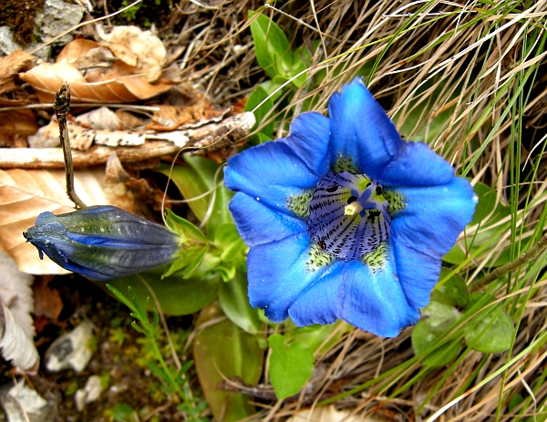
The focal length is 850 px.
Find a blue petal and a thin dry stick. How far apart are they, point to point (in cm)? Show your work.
Blue petal: pixel (357, 299), depth ~ 17.2 cm
Thin dry stick: pixel (65, 141), depth ~ 17.8 cm
Gap in the image plane ~ 6.9 cm
Depth gap = 17.8 - 17.2 = 0.6 cm
Straight-line distance = sqrt(gap in the image plane**2 + depth gap**2) = sqrt(6.9**2 + 0.6**2) = 6.9 cm
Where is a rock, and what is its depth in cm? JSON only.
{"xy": [70, 350], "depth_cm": 22.9}
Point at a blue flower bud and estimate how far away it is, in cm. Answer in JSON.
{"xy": [103, 242], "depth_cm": 17.9}
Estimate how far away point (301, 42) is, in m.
0.23
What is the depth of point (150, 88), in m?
0.22
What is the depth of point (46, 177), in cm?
21.0
